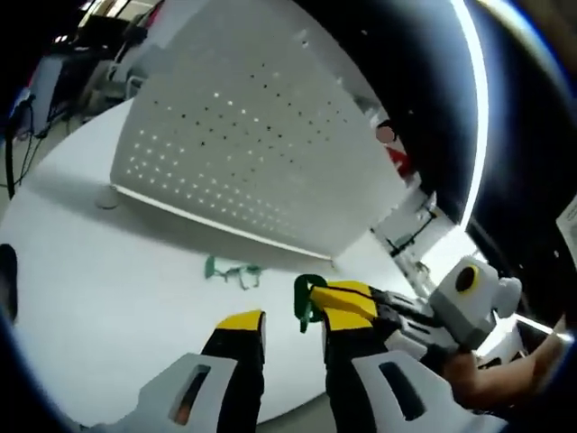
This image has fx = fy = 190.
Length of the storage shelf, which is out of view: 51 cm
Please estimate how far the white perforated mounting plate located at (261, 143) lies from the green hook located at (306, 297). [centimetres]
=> Roughly 26.1 centimeters.
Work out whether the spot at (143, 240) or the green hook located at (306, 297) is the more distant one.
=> The spot at (143, 240).
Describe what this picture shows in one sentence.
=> A gripper with yellow-tipped fingers is over a white tabletop, with a small green object at one finger, another green object lying on the table, and a white board full of holes standing behind them.
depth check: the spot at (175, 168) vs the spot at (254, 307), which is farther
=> The spot at (254, 307).
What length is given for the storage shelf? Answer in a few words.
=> 51 cm
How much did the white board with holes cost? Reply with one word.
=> Unknown
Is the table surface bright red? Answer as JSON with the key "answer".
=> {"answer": "no"}
